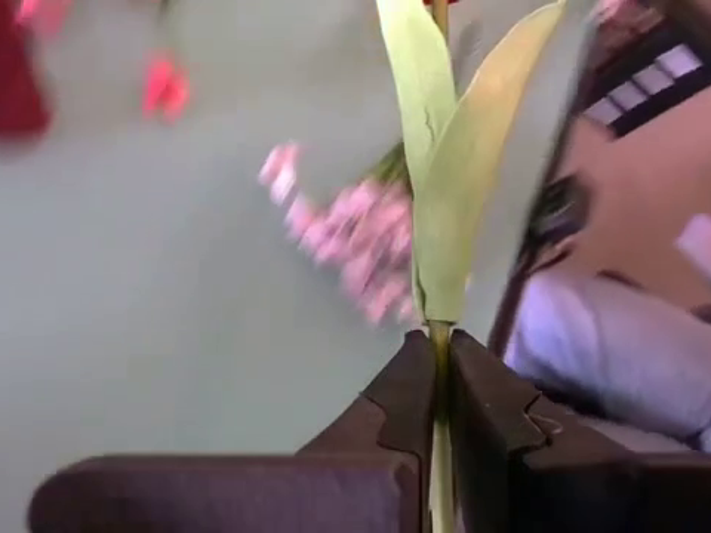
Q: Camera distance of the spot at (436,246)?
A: I'd say 10.7cm.
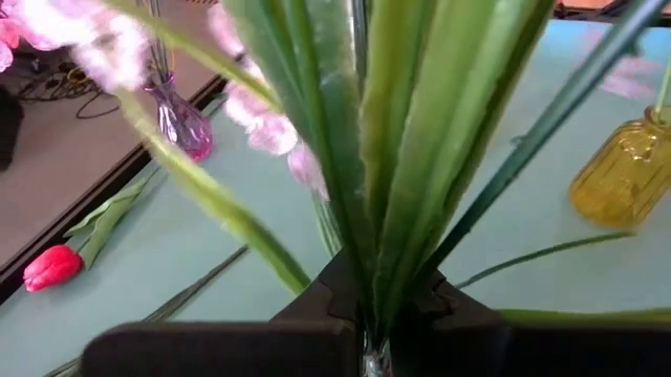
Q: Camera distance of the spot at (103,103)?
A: I'd say 211.8cm.
